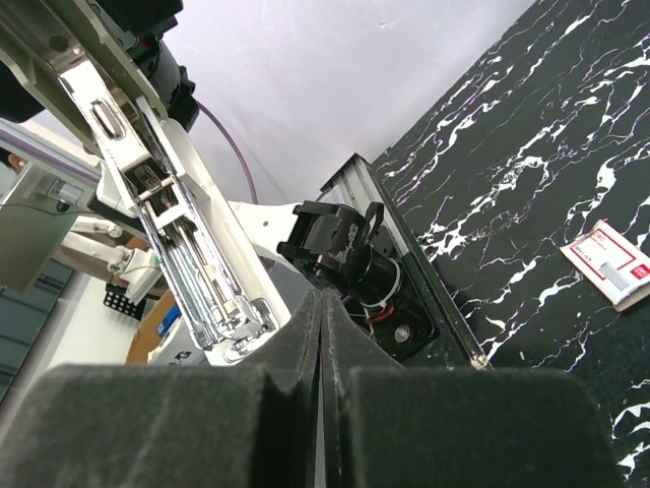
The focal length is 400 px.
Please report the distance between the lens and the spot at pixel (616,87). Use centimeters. Approximately 38.3 cm.
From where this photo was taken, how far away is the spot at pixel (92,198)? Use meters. Maybe 0.478 m.
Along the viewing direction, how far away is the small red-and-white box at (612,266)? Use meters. Roughly 0.295 m.
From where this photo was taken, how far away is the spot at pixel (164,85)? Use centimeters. It's about 24.2 cm away.
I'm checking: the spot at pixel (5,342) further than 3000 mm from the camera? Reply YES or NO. NO
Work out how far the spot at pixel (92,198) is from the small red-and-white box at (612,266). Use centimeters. Close to 53.4 cm.
